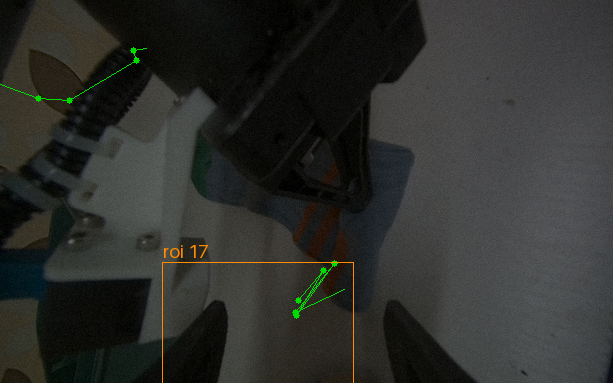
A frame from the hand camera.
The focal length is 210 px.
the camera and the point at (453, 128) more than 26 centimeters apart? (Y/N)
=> N
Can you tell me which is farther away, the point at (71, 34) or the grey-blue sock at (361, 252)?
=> point at (71, 34)
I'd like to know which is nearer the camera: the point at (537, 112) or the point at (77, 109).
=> point at (77, 109)
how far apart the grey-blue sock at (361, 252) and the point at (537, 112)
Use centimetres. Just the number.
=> 11.8
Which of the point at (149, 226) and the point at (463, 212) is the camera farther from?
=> point at (463, 212)
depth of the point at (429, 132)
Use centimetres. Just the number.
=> 14.0
